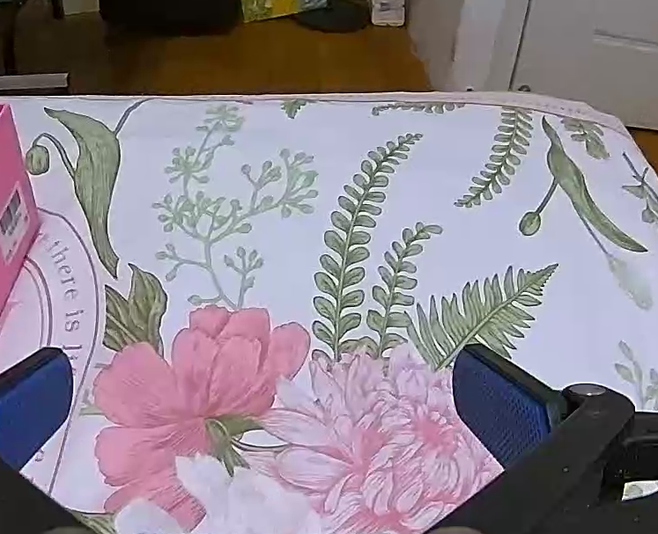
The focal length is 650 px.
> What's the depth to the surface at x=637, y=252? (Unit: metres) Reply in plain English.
Looking through the camera, the surface at x=637, y=252 is about 0.486 metres away.
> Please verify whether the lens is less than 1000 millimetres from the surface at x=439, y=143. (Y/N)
Y
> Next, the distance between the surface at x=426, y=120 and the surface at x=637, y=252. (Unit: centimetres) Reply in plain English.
Straight-line distance, the surface at x=426, y=120 to the surface at x=637, y=252: 23.3 centimetres.
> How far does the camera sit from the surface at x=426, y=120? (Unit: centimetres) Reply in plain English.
The surface at x=426, y=120 sits 60.5 centimetres from the camera.
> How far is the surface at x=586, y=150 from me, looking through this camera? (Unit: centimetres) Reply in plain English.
The camera is separated from the surface at x=586, y=150 by 59.3 centimetres.
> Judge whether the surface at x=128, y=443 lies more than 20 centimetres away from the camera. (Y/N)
Y
